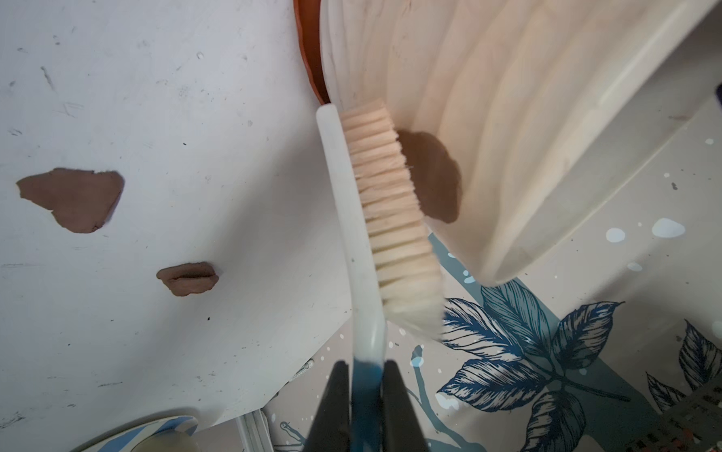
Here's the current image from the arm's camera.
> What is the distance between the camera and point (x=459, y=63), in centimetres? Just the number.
9.0
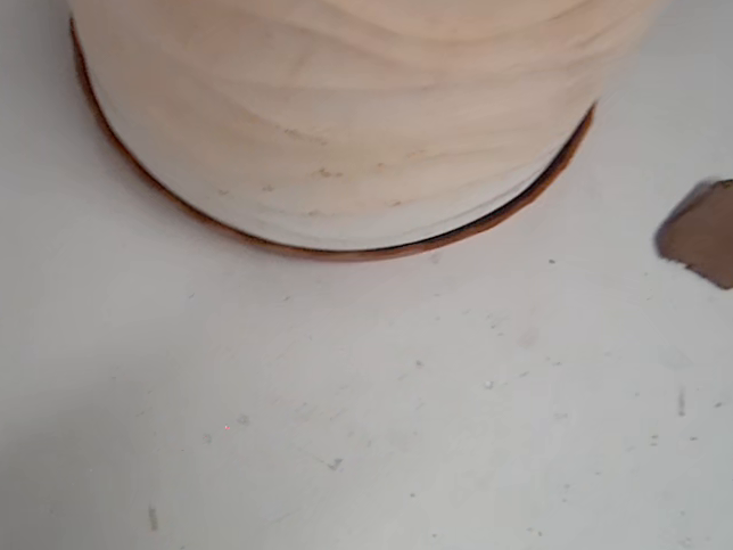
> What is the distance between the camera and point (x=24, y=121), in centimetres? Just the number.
29.9
